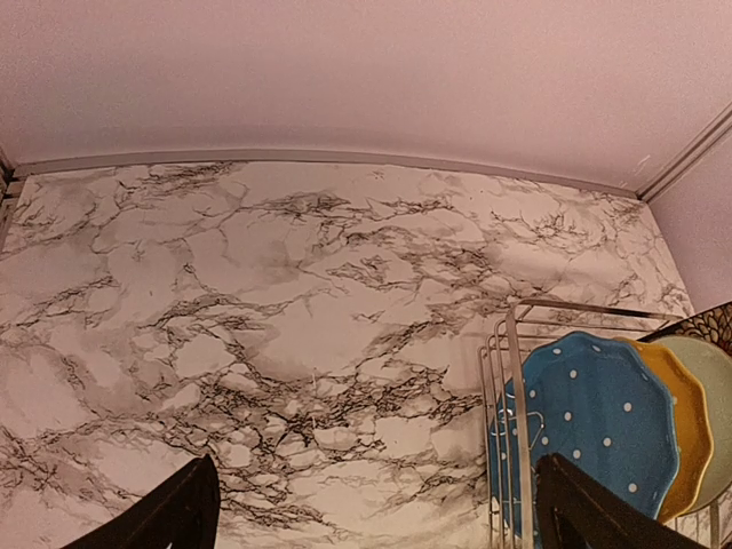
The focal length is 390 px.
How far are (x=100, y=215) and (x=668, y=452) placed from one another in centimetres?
57.7

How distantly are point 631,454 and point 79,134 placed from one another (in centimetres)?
66.4

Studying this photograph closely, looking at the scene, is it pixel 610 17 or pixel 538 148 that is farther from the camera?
pixel 538 148

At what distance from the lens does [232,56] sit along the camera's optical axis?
13.65 inches

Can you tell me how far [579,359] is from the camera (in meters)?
0.296

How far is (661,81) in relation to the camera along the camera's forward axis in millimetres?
430

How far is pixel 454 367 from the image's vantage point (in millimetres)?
398

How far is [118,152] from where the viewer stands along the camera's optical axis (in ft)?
1.341

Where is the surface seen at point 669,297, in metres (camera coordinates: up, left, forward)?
(-0.028, -0.550, 0.570)

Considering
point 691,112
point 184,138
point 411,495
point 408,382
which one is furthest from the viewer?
point 691,112

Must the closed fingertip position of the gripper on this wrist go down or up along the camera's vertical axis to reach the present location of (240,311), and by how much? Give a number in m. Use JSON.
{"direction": "up", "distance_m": 0.025}

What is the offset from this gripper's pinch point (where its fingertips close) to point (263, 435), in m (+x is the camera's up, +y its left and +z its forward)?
(-0.083, 0.099, 0.226)

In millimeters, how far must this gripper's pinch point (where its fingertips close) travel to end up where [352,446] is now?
262

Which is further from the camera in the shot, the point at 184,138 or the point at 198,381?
the point at 184,138

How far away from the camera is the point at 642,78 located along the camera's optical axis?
0.427 metres

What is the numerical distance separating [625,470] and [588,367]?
0.093 metres

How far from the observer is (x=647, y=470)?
0.676 ft

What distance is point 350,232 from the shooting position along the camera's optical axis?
0.439 meters

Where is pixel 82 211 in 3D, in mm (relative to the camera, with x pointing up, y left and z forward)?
(84, 339, 359)

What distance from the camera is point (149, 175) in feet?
1.322

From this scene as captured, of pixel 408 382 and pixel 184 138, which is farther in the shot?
pixel 184 138

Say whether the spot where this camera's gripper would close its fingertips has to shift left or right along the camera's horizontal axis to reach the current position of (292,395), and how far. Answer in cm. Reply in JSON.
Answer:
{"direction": "left", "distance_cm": 7.6}

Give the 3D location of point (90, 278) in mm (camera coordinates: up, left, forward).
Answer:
(4, 296, 332)

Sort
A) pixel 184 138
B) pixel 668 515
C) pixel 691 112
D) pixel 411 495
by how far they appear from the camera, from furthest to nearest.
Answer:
pixel 691 112 > pixel 184 138 > pixel 411 495 > pixel 668 515

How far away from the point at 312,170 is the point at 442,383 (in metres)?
0.296

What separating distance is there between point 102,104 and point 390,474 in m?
0.514

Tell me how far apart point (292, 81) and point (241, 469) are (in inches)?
15.94
